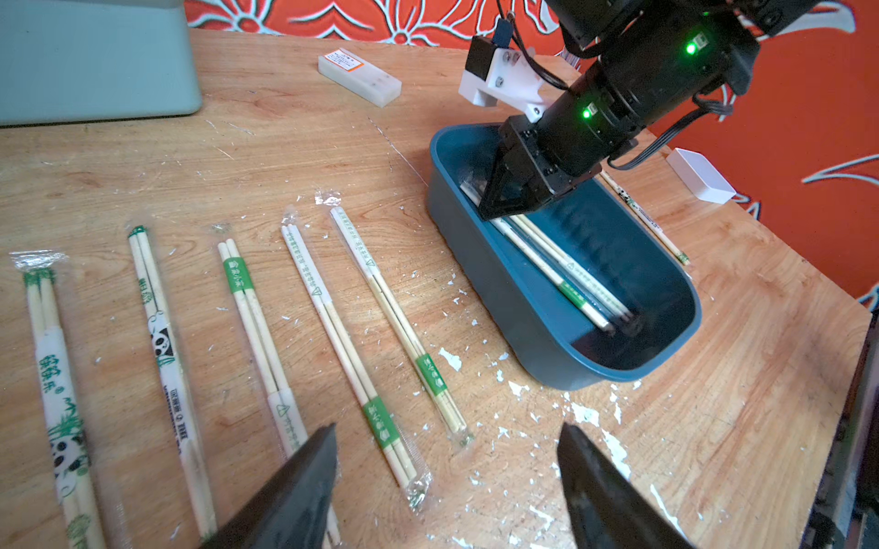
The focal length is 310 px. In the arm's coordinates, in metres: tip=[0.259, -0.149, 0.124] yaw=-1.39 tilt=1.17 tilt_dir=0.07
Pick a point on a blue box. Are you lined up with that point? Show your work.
Blue box: pixel (563, 349)
Where the gripper would land if lowered vertically: (393, 483)
Offset right in the image: about 0.087 m
Offset up in the image: about 0.059 m
Image right, in the arm's axes = (cos(yaw), sin(yaw)) = (cos(-1.39), sin(-1.39)) = (0.180, -0.984)
Image up, in the arm's axes = (-sin(yaw), cos(yaw)) = (0.984, 0.180)
Move = offset right * image right + offset up * image up = 0.087 * (0.180, -0.984) + 0.059 * (0.984, 0.180) = (0.074, -0.075) m
New position = tip + move = (0.259, -0.149) + (0.074, -0.075) = (0.333, -0.224) m
Length of the move = sqrt(0.074^2 + (-0.075)^2) = 0.105 m
Lined up (within 0.02 m)? 0.105 >= 0.02, so no
